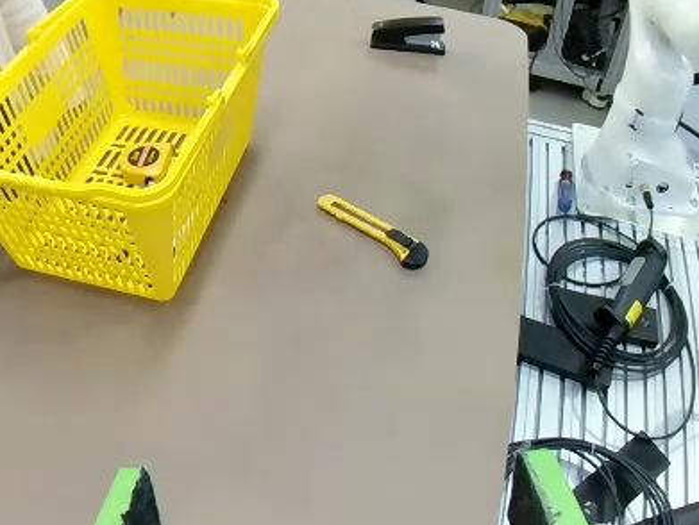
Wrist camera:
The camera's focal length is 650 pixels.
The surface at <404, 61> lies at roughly 96.8 cm from the camera.
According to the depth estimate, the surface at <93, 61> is 73.3 cm from the camera.
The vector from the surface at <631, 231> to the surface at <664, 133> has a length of 16.4 cm.
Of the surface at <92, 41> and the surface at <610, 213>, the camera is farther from the surface at <610, 213>.
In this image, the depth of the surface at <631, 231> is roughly 96.5 cm.
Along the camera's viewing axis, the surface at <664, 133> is 90.6 cm out.
